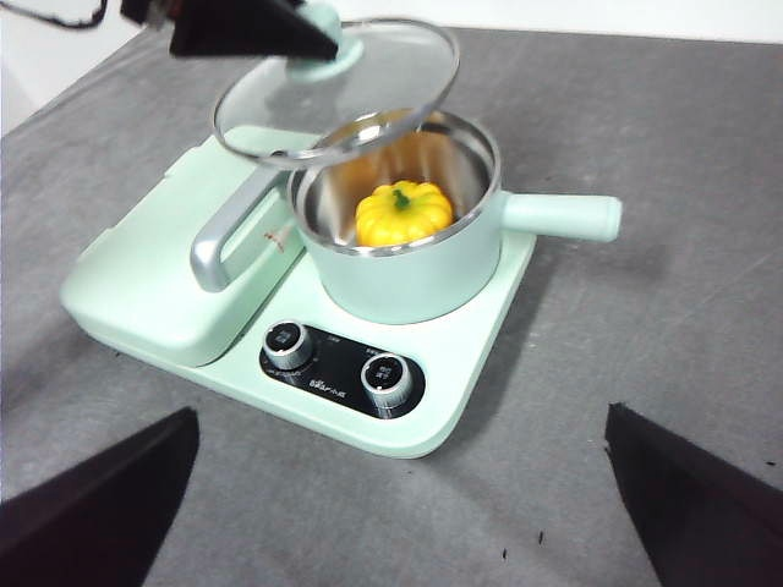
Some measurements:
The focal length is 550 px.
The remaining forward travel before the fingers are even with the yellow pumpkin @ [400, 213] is 31.3 centimetres.
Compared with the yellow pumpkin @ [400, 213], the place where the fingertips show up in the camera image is lower.
